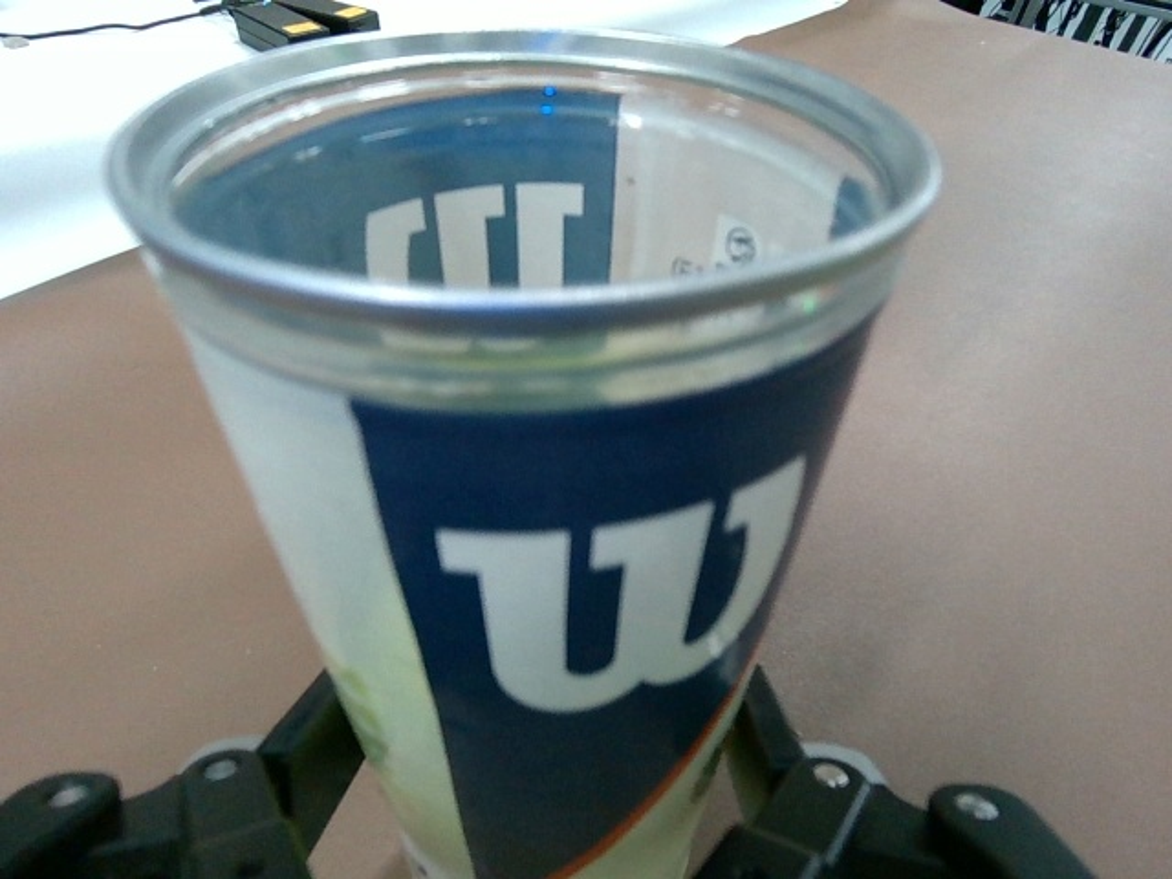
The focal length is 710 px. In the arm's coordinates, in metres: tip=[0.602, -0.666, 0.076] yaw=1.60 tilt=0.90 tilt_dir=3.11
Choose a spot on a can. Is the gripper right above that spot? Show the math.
Can: at (552, 458)
Going straight down, the gripper lands at: (541, 828)
Error right in the picture ≈ -0.002 m
Error up in the picture ≈ -0.023 m (as if seen from straight overhead; perspective puts the point's pixel above the landing spot)
Picture right, in the arm's axes = (cos(yaw), sin(yaw)) = (cos(1.60), sin(1.60)) = (-0.029, 1.000)
Picture up, in the arm's axes = (-sin(yaw), cos(yaw)) = (-1.000, -0.029)
Move = error right × picture right + error up × picture up = -0.002 × (-0.029, 1.000) + (-0.023) × (-1.000, -0.029) = (0.023, -0.001) m
Target = tip + move = (0.602, -0.666) + (0.023, -0.001) = (0.625, -0.667) m
Distance to move = √(0.023² + (-0.001)²) = 0.023 m
Lined up (within 0.02 m)? 0.023 ≥ 0.02, so no
